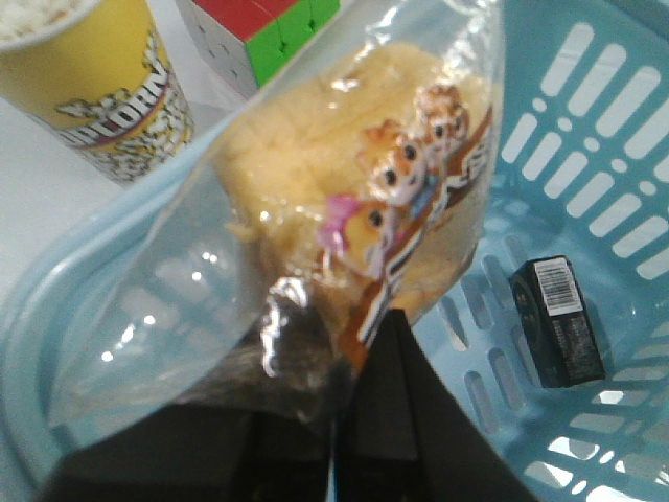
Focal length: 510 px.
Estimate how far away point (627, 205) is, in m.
0.303
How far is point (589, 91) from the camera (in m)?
0.275
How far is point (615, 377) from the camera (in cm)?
30.9
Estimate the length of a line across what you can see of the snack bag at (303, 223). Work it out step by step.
Actual span ≈ 7.7 cm
Edges: (203, 155), (427, 307)
Span in pixels = sqrt((427 - 203)^2 + (307 - 155)^2) = 271 px
